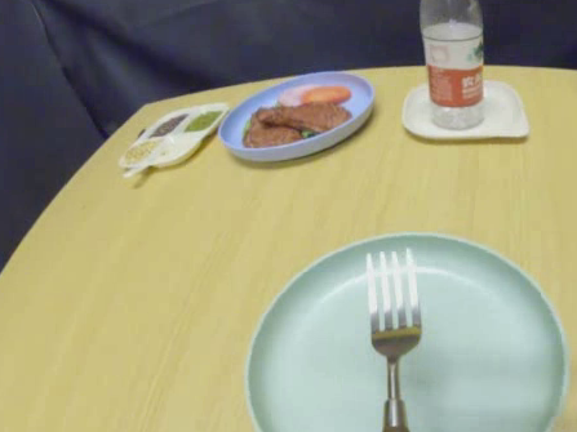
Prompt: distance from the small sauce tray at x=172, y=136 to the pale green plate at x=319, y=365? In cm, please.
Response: about 48.5 centimetres

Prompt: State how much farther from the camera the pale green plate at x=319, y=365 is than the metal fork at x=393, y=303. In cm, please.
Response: about 6.7 centimetres

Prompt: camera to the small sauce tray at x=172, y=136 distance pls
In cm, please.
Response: about 62.4 centimetres

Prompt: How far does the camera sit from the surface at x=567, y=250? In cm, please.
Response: about 27.7 centimetres

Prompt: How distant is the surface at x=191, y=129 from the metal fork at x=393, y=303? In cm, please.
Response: about 50.6 centimetres

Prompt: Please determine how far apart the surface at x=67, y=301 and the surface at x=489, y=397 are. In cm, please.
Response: about 45.8 centimetres

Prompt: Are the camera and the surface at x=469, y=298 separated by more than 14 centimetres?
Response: yep

